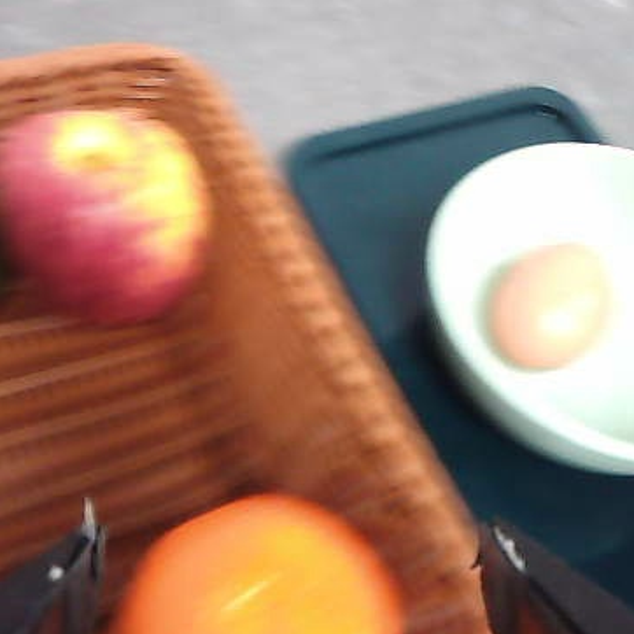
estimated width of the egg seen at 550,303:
4.9 cm
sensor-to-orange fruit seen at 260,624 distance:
20.4 cm
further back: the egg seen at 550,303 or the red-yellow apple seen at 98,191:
The egg
